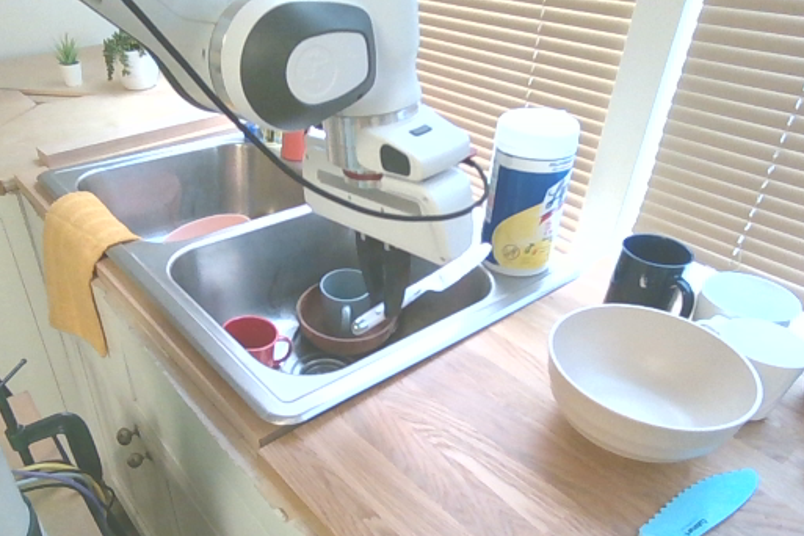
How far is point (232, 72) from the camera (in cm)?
42.7
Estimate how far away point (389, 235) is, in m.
0.566
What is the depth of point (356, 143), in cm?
50.8
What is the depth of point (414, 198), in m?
0.520
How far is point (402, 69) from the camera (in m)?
0.484
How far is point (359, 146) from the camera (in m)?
0.507
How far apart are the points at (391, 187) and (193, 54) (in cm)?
19.2
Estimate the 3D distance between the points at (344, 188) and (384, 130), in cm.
10.3
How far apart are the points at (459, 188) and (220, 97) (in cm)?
20.0
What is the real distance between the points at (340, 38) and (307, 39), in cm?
2.6
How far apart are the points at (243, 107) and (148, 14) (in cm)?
10.7
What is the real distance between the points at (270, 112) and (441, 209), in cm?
15.5
